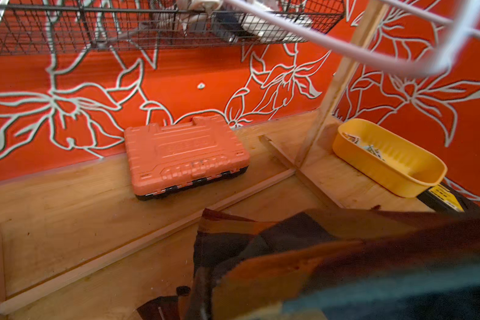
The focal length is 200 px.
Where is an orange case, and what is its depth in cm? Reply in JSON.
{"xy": [184, 155], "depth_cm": 45.7}
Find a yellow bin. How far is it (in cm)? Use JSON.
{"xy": [421, 165], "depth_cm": 56.1}
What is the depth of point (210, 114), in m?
0.61
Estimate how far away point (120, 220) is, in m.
0.40
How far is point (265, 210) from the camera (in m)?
0.45
